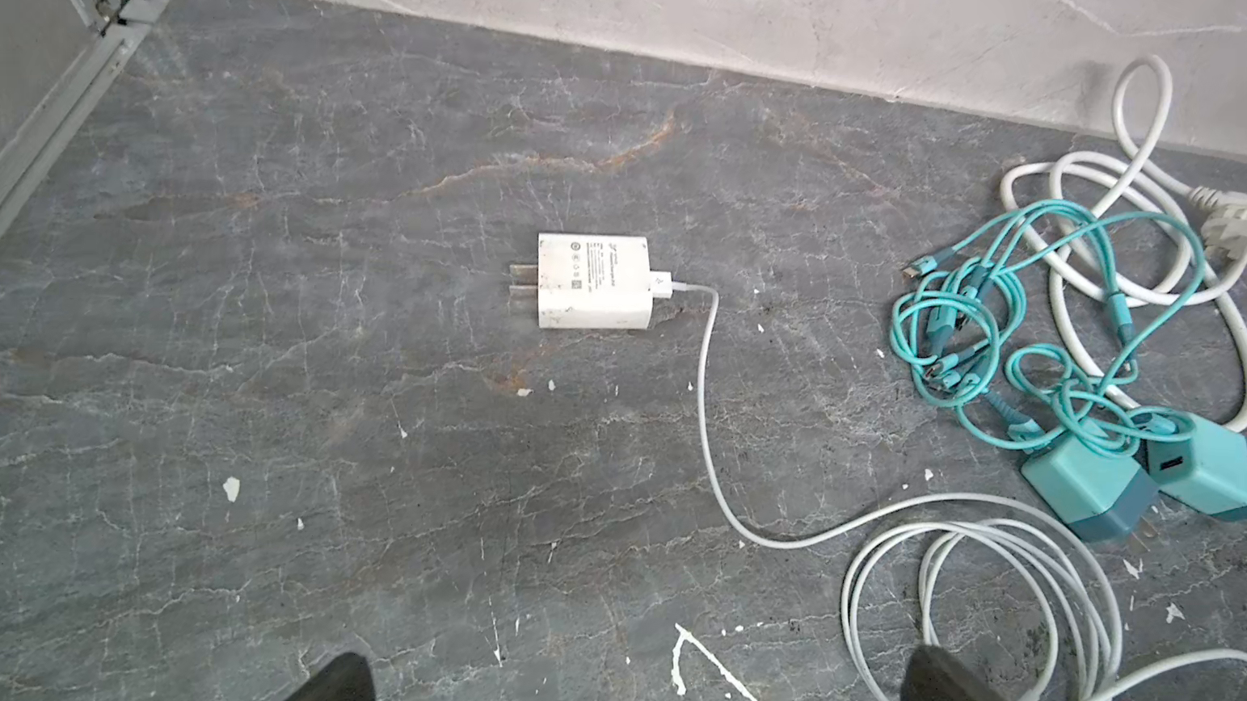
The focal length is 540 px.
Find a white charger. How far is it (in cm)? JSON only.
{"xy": [595, 281], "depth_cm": 27.9}
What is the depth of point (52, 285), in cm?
26.4
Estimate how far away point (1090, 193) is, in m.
0.414
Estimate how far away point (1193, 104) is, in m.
0.466
